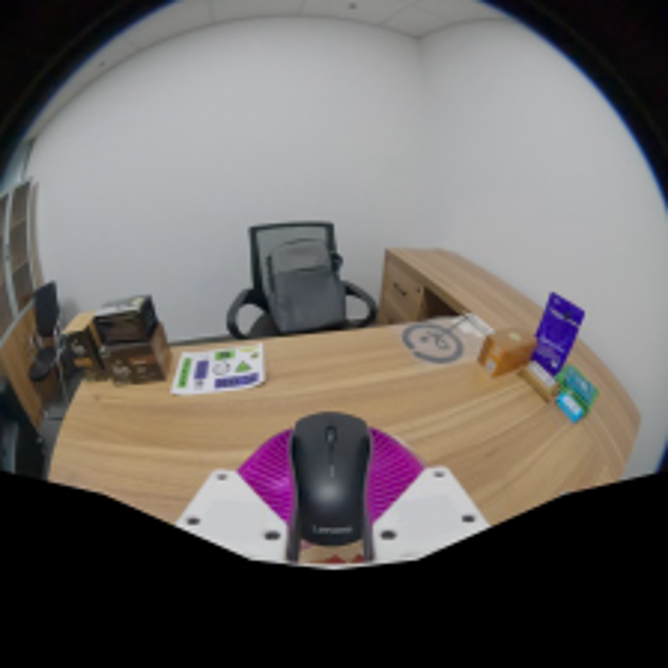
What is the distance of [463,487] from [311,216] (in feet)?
5.059

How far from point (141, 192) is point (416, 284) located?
5.562ft

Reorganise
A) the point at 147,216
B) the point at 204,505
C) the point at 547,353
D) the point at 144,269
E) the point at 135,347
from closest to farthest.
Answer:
the point at 204,505, the point at 135,347, the point at 547,353, the point at 147,216, the point at 144,269

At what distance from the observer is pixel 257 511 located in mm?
72

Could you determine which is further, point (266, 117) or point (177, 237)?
point (177, 237)

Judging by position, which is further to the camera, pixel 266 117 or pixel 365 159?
pixel 365 159

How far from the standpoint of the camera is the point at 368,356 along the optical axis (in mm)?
561

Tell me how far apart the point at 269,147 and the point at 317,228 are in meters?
0.623

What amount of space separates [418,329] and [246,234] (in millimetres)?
1231

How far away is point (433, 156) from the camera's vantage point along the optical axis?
139.0 cm

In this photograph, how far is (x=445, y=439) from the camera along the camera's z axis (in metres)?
0.376

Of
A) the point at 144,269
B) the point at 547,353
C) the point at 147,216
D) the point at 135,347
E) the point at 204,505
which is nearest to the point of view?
the point at 204,505

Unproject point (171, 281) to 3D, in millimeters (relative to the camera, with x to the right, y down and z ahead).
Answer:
(-1067, -334, 1444)

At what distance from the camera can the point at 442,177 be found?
1382mm

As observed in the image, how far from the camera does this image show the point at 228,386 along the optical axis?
46.2 centimetres

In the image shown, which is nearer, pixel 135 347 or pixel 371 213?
pixel 135 347

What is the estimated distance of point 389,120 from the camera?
121.7 cm

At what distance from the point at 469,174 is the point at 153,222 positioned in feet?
6.305

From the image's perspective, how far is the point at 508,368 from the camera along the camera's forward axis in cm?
50.6

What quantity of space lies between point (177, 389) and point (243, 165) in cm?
134.3

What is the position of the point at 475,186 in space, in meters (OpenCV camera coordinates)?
(0.798, -0.828, 1.138)

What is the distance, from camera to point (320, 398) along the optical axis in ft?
1.494

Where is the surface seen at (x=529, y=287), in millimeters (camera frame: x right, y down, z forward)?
(916, -212, 956)
